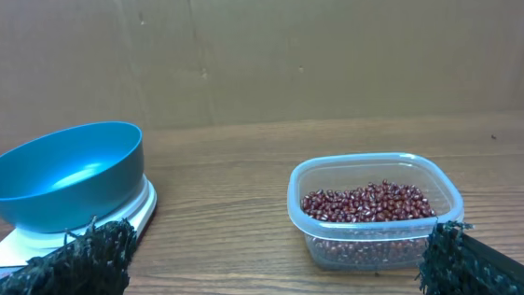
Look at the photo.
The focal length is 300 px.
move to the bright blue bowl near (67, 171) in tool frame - Left 0.295 m, down 0.153 m, forward 0.273 m
